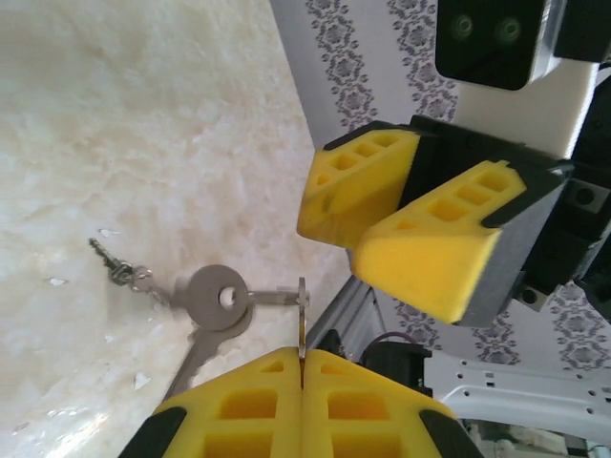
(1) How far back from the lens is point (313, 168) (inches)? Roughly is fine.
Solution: It's 6 inches away.
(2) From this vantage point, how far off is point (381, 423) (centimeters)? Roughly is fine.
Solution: Roughly 6 centimeters from the viewpoint.
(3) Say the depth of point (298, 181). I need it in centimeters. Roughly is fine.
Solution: Roughly 58 centimeters.
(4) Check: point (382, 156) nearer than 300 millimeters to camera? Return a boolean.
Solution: True
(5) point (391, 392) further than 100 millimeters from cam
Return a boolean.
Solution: False
